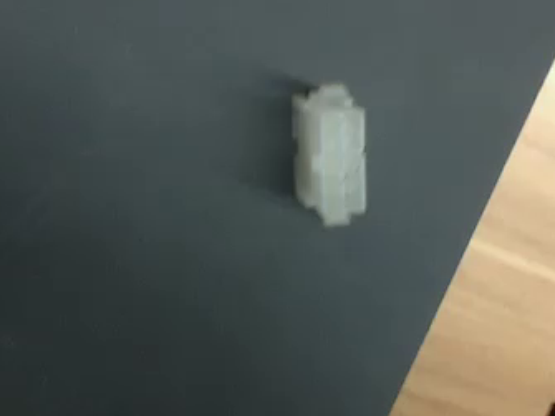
- What's the end-to-end length of the white terminal seen at (x=327, y=116)?
- 33 mm
